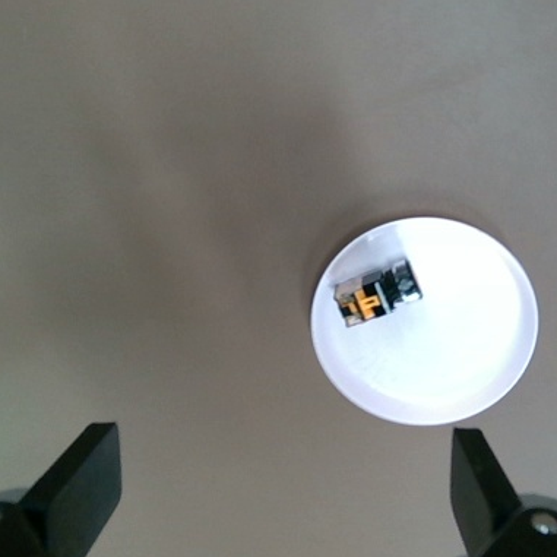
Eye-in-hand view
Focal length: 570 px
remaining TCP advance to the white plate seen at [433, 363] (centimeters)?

31.9 centimeters.

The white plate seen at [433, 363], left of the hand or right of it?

Right.

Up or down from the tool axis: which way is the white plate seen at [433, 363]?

Down.

